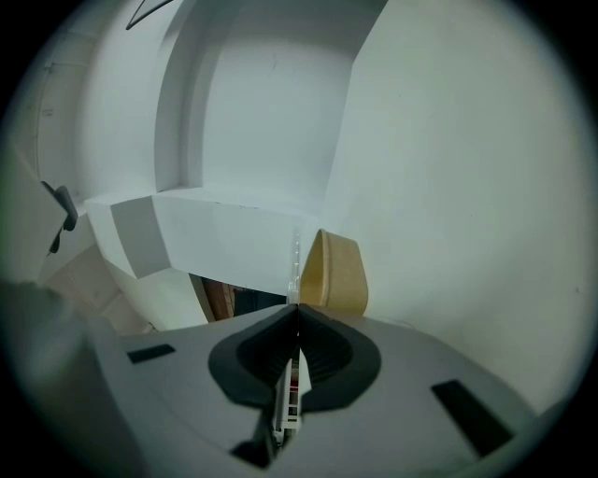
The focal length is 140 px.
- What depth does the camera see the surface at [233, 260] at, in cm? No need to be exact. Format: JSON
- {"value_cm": 55}
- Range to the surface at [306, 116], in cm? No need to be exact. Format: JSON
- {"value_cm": 45}
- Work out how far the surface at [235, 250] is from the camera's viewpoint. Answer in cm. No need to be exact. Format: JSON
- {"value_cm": 53}
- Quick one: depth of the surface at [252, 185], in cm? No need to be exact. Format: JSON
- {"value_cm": 58}
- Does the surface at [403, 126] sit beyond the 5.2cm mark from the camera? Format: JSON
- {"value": true}
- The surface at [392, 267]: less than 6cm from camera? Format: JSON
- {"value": false}
